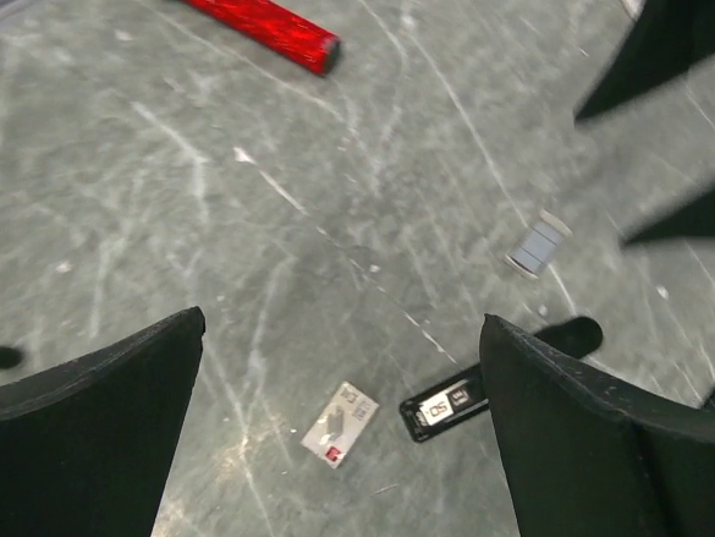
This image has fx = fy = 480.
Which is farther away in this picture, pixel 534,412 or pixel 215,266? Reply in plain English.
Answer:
It's pixel 215,266.
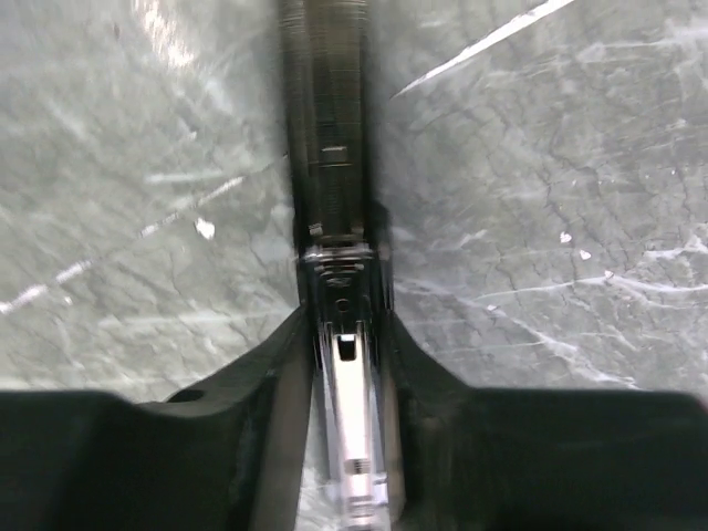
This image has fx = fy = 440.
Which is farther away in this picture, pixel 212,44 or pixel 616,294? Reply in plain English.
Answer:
It's pixel 616,294.
